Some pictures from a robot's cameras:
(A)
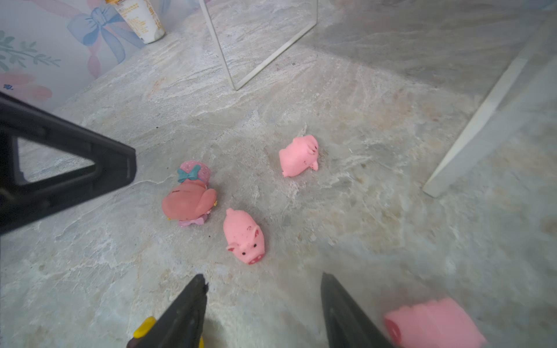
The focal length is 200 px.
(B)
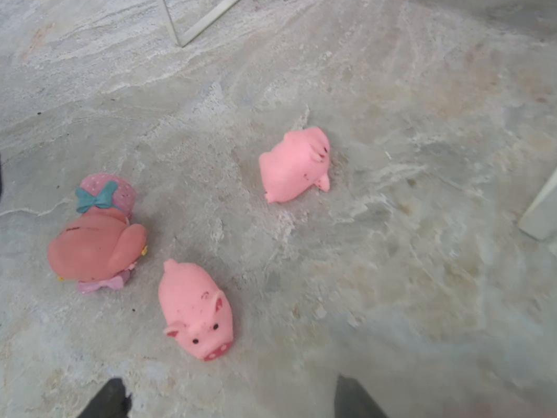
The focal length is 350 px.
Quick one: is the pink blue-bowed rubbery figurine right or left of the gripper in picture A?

left

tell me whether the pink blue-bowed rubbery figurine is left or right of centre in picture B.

left

